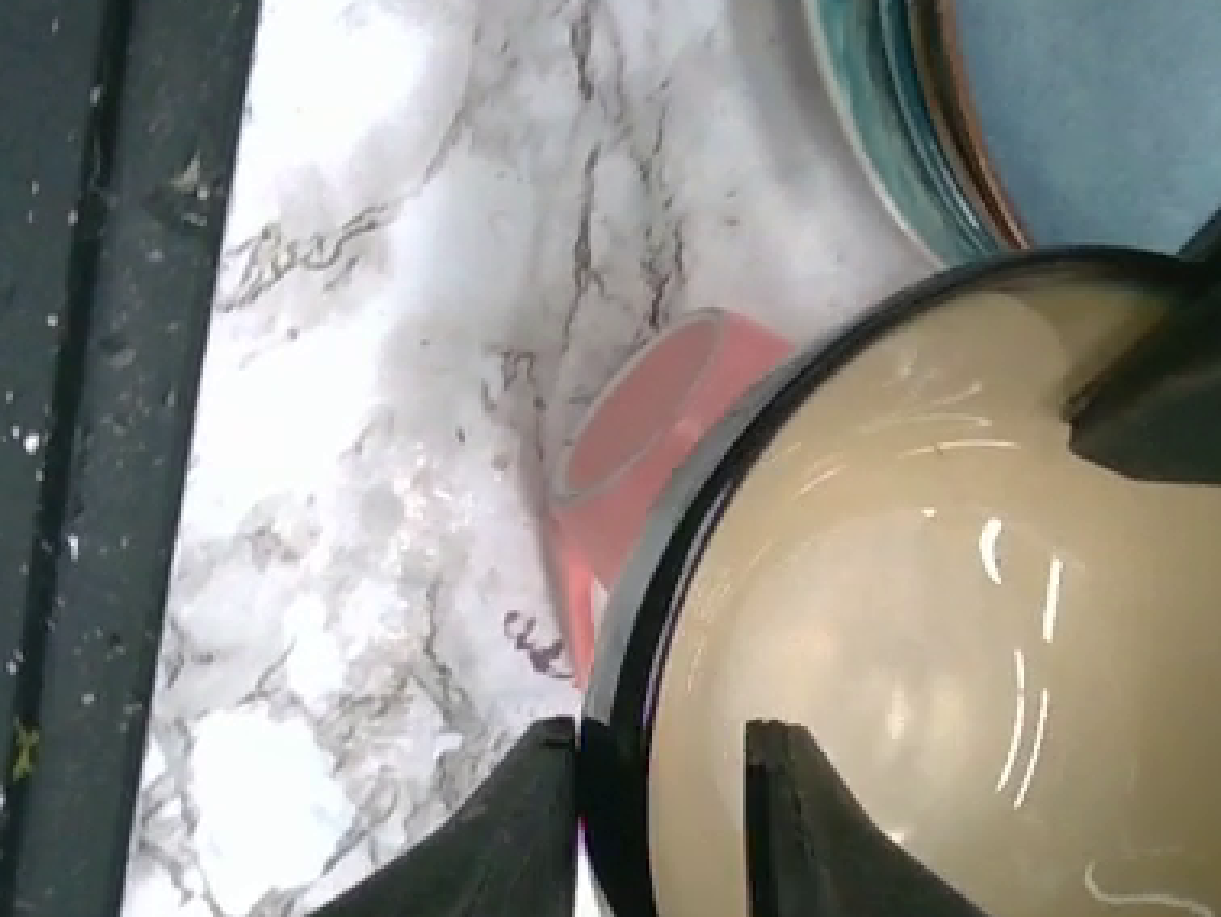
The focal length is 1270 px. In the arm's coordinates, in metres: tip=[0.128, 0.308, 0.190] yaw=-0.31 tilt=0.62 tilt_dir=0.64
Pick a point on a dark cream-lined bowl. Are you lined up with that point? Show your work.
Dark cream-lined bowl: pixel (1151, 715)
Spot straight below the gripper: (671, 731)
Gap right in the picture ≈ 0.073 m
Gap up in the picture ≈ -0.014 m
Picture right, in the arm's axes = (cos(yaw), sin(yaw)) = (cos(-0.31), sin(-0.31)) = (0.952, -0.305)
Picture up, in the arm's axes = (-sin(yaw), cos(yaw)) = (0.305, 0.952)
Move = gap right × picture right + gap up × picture up = 0.073 × (0.952, -0.305) + (-0.014) × (0.305, 0.952) = (0.065, -0.036) m
Target = tip + move = (0.128, 0.308) + (0.065, -0.036) = (0.193, 0.272) m
Distance to move = √(0.065² + (-0.036)²) = 0.074 m
Lined up (within 0.02 m)? 0.074 ≥ 0.02, so no
